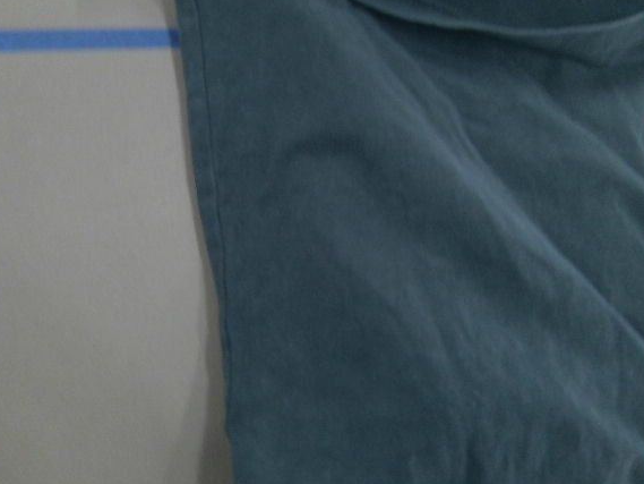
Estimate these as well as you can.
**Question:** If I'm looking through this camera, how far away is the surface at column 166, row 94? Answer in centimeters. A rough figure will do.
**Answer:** About 20 centimeters.

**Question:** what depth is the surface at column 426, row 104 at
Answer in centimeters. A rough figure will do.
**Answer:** About 23 centimeters from the camera.

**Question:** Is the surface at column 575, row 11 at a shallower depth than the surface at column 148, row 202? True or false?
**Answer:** False.

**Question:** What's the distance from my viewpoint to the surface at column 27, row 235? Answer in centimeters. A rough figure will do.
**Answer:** 17 centimeters from the camera.

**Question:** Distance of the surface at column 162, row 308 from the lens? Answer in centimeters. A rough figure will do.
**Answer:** 17 centimeters, roughly.

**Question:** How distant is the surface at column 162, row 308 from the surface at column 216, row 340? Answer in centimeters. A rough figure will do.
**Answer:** It comes to 2 centimeters.

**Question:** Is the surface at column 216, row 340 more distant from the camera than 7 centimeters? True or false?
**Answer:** True.

